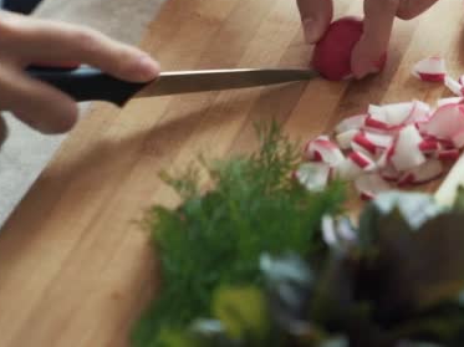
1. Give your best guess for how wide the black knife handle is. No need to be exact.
Looks like 2 cm.
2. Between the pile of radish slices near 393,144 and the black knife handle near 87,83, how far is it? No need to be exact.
It's about 19 cm.
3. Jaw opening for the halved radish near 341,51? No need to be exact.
Looks like 4 cm.
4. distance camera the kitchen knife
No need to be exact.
Around 87 cm.
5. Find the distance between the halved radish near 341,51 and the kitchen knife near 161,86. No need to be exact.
I'd say 12 cm.
